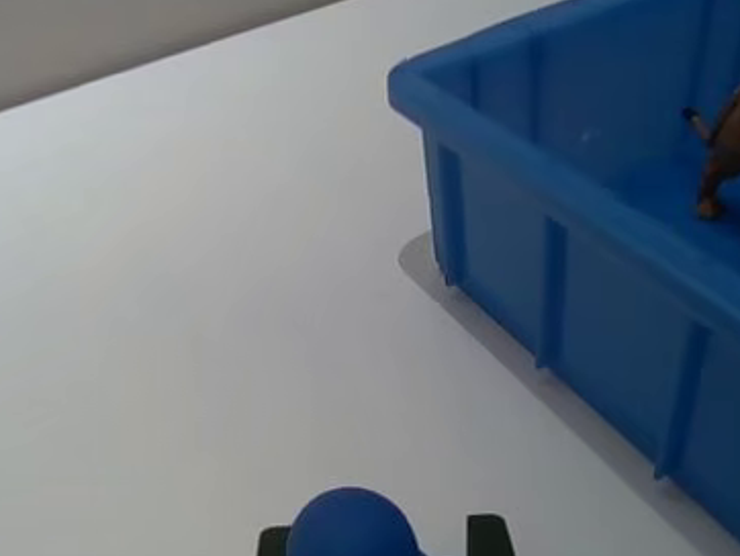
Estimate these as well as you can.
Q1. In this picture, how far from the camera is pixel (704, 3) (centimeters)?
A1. 27.4 cm

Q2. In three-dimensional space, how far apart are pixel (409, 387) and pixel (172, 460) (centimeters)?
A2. 6.9 cm

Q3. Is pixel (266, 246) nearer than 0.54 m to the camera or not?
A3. Yep

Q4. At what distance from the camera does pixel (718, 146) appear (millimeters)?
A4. 257 mm

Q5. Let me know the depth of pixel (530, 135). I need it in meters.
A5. 0.262 m

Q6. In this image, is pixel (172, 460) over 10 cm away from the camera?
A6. Yep

